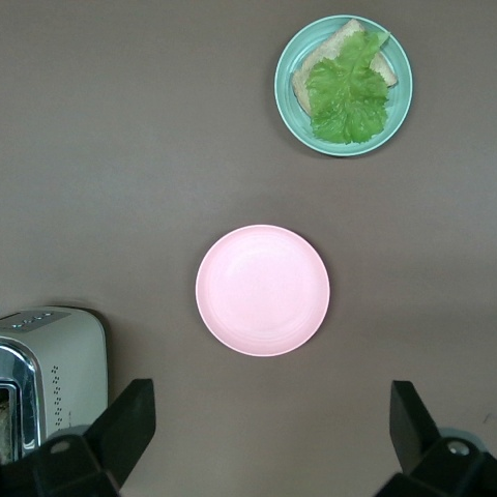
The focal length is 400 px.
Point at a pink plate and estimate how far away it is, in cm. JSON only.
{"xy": [262, 289], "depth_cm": 61.7}
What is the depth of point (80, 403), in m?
0.540
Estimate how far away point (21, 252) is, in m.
0.611
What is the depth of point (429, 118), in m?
0.600
